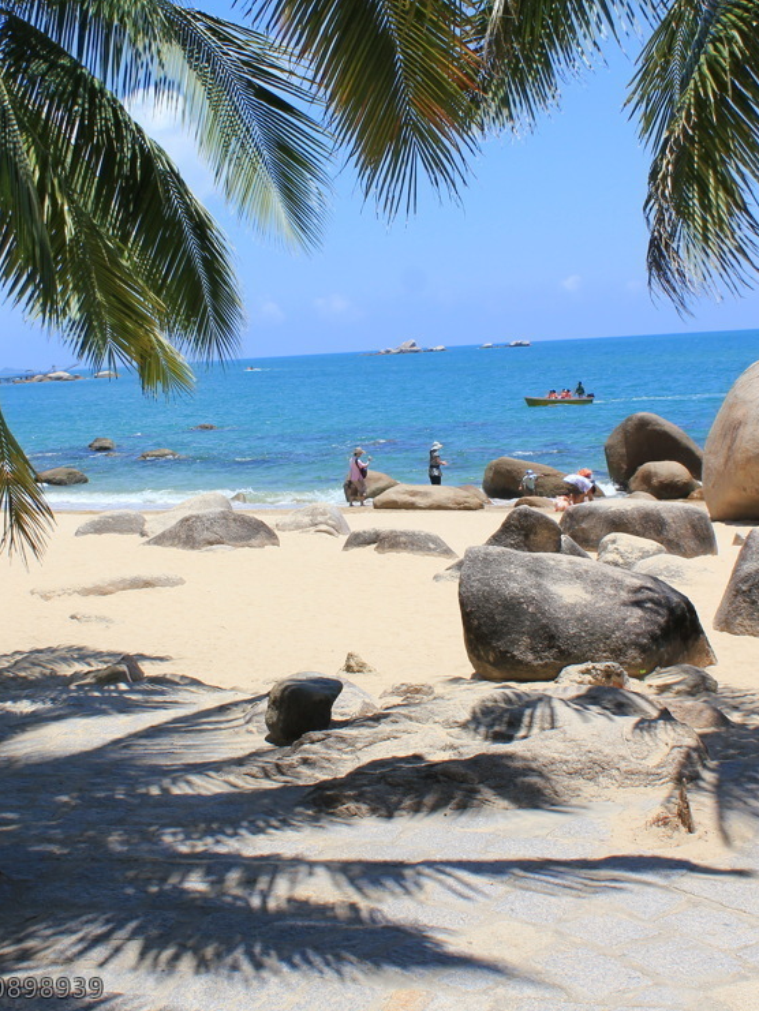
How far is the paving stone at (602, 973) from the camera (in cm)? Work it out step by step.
Endpoints: (542, 963), (648, 980)
Real size ≈ 29.6 cm
Apparent size = √((648 − 542)² + (980 − 963)²) = 107 px
Focal length ≈ 1150 px
Depth = focal length × real size ÷ apparent size = 1150 × 29.6 ÷ 107 = 318.1 cm
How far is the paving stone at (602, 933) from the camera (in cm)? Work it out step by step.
Endpoints: (558, 929), (659, 929)
Real size ≈ 30.4 cm
Apparent size = 659 − 558 = 101 px
Depth = focal length × real size ÷ apparent size = 1150 × 30.4 ÷ 101 = 346.1 cm
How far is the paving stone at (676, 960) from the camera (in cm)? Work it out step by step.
Endpoints: (626, 957), (739, 961)
Real size ≈ 32.5 cm
Apparent size = √((739 − 626)² + (961 − 957)²) = 113 px
Depth = focal length × real size ÷ apparent size = 1150 × 32.5 ÷ 113 = 330.8 cm
